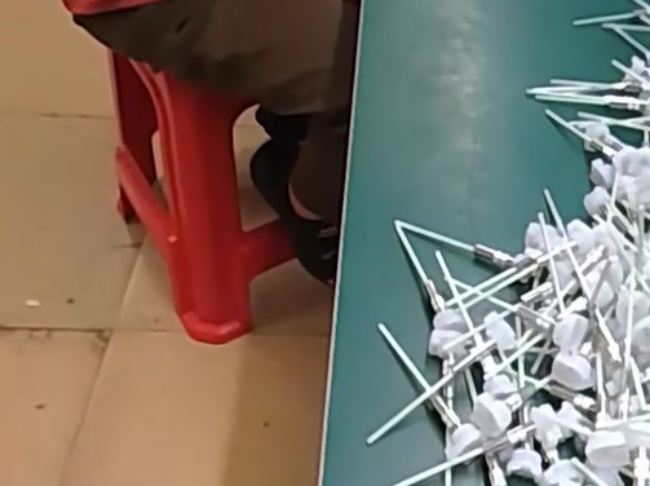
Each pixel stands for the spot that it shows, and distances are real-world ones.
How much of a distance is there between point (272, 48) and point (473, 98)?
347 mm

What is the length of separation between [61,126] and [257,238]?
702mm

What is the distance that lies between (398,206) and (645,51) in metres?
0.252

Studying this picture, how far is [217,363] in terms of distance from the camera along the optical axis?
4.375 ft

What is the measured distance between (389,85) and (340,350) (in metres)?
0.227

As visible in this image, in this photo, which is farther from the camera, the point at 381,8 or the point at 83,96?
the point at 83,96

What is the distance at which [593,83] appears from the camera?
56.3 centimetres

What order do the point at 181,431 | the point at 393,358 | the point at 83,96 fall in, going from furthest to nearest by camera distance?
the point at 83,96 > the point at 181,431 > the point at 393,358

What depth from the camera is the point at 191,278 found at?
1.342 meters

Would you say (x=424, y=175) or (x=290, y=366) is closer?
(x=424, y=175)

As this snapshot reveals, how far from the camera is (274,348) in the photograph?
1327 millimetres

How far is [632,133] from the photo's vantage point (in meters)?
0.519

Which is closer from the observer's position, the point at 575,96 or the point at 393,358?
the point at 393,358

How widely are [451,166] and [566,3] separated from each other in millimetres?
237

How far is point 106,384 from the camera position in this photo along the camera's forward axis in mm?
1359

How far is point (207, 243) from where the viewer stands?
1283mm

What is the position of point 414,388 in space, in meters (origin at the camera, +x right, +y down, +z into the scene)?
(0.045, 0.072, 0.401)

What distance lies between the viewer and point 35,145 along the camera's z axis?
177.2cm

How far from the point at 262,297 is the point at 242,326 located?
0.064 metres

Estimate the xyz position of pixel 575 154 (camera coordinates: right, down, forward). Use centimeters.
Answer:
(16.9, -6.0, 52.0)

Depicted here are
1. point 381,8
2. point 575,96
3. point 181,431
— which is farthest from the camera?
point 181,431

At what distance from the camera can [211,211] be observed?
1.233 meters

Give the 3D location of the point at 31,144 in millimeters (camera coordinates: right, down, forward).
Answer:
(-589, -208, 1771)
